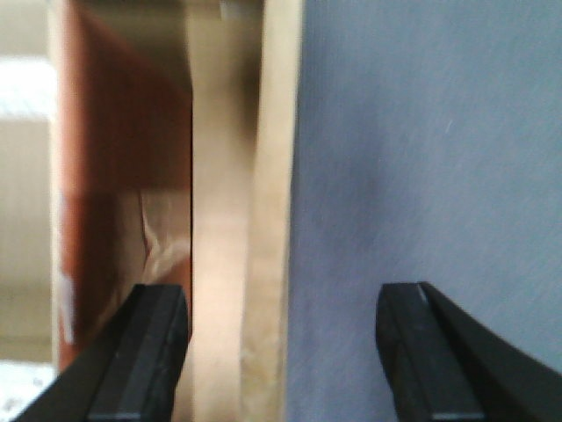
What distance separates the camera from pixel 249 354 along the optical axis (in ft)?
0.29

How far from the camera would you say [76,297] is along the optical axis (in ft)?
0.42

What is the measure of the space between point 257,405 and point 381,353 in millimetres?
36

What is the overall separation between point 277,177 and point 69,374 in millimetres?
53

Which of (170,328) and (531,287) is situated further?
(531,287)

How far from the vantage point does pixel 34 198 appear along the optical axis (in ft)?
0.87

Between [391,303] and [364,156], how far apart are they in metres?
0.20

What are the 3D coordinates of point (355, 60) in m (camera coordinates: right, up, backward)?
(0.050, 0.091, -0.289)

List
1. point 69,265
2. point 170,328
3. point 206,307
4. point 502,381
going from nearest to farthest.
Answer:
1. point 502,381
2. point 170,328
3. point 69,265
4. point 206,307

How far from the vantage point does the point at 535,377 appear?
71 millimetres

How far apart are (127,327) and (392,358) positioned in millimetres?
59

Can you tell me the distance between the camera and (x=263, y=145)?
0.09m

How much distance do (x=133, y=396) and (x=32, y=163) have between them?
235mm

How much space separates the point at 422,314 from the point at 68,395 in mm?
72

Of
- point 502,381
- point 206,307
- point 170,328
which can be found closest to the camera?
point 502,381

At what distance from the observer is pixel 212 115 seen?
26.7cm

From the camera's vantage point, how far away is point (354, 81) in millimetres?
290

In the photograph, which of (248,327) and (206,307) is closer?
(248,327)

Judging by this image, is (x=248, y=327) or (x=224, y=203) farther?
(x=224, y=203)

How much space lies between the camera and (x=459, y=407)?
0.07 meters

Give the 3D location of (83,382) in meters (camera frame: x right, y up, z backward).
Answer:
(-0.035, -0.033, -0.078)

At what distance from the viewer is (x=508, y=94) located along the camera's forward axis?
282 millimetres

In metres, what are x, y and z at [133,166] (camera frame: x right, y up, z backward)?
(-0.058, 0.012, -0.172)
